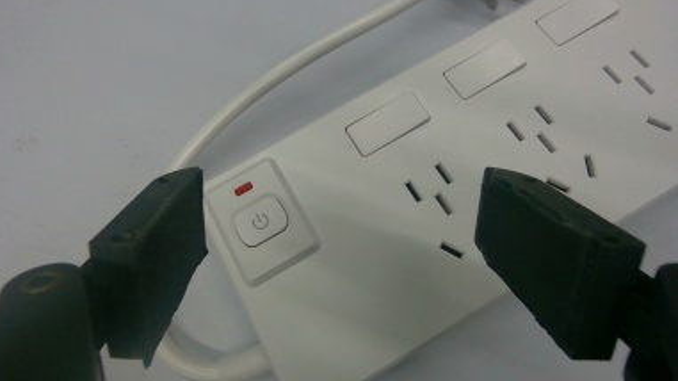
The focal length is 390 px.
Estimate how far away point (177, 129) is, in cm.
17.9
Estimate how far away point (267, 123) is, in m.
0.176
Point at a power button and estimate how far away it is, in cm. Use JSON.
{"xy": [258, 221], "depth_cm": 13.5}
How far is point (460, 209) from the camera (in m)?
0.132
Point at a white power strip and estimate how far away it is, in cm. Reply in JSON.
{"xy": [479, 132], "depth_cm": 14.0}
